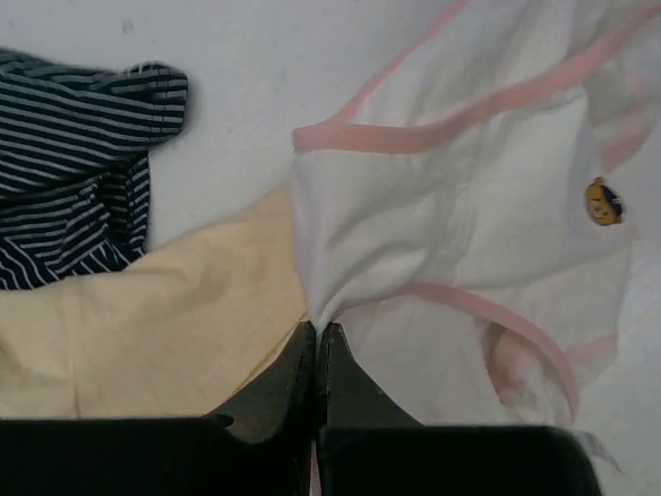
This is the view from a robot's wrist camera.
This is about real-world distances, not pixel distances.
line length the spot at pixel 126,283 to the spot at pixel 375,56 ... 7 inches.
straight-line distance the spot at pixel 19,385 to the spot at pixel 117,268 ... 3 inches.
the spot at pixel 117,268 observed depth ... 10 inches.
